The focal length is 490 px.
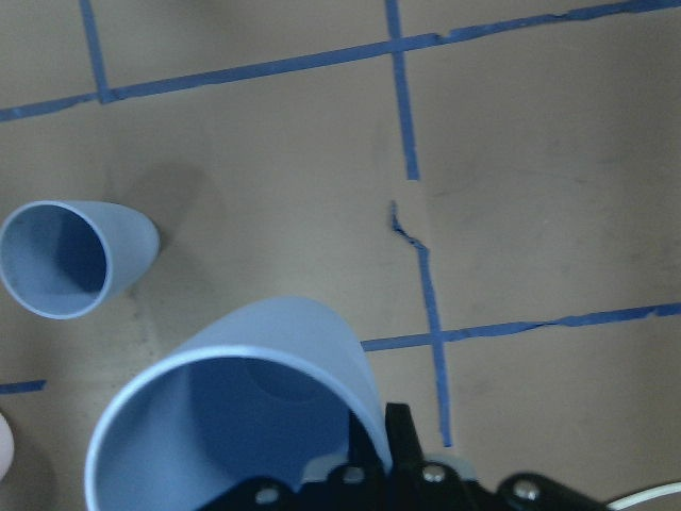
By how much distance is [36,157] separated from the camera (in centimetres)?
41.5

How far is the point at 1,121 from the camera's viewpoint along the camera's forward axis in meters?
0.412

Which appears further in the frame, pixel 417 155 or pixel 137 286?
pixel 137 286

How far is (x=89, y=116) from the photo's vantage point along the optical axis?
0.406 meters

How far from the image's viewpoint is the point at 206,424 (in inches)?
7.59

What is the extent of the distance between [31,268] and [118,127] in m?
0.135

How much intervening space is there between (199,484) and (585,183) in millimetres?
351

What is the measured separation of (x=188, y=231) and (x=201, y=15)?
173mm

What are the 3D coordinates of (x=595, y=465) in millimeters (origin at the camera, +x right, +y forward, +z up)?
(217, 428, -187)

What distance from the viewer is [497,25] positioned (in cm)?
37.4

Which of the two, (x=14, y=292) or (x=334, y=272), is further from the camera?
(x=334, y=272)

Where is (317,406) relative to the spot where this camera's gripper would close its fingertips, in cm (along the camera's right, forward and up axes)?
(-2.4, 6.3, -1.0)

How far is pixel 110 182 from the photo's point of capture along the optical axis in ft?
1.361

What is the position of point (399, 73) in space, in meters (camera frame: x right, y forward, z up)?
(0.041, 0.385, 0.139)

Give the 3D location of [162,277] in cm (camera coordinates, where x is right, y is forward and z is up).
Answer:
(-16.0, 42.6, -2.2)

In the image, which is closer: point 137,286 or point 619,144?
point 619,144

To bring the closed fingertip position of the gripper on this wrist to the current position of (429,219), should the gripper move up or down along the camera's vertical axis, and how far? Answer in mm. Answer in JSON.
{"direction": "up", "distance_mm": 86}

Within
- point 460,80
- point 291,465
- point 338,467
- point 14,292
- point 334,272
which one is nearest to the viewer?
point 338,467

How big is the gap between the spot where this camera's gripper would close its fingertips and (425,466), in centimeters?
4.6

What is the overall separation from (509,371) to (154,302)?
12.27 inches

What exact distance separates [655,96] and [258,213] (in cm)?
32.5

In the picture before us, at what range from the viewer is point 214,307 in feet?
1.401

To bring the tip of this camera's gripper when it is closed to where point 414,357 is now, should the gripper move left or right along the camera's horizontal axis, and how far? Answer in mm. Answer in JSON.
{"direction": "right", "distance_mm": 47}

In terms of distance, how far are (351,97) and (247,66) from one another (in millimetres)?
87

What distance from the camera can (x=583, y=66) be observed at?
375 millimetres

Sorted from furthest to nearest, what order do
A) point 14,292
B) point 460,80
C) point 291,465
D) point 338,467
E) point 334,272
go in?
point 334,272
point 460,80
point 14,292
point 291,465
point 338,467

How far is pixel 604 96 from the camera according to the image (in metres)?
0.377
